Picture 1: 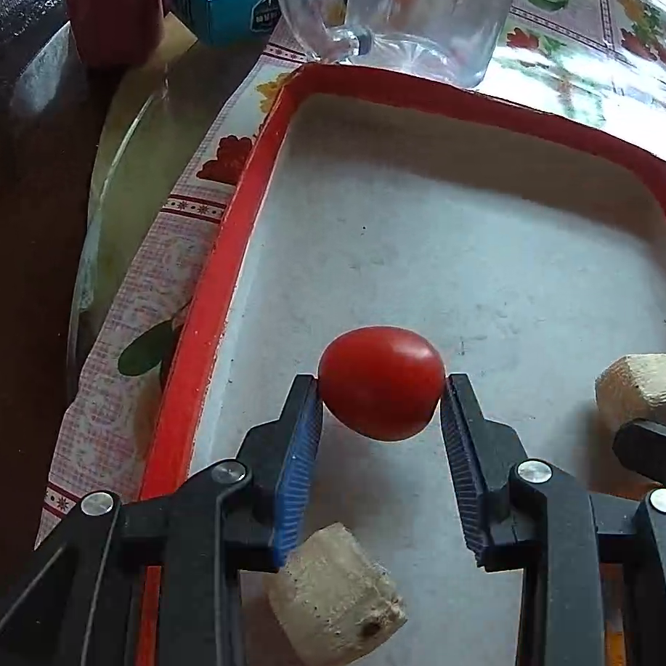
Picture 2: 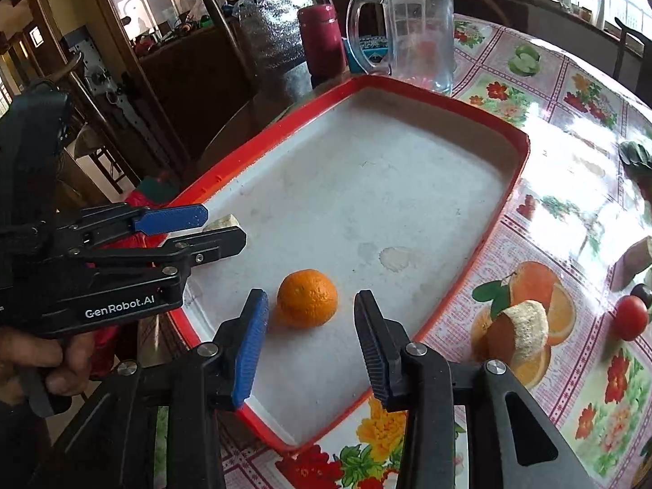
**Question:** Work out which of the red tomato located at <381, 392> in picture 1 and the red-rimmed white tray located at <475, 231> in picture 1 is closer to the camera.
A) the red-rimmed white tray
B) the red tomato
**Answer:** B

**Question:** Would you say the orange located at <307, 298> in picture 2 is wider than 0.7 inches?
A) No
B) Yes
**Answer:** B

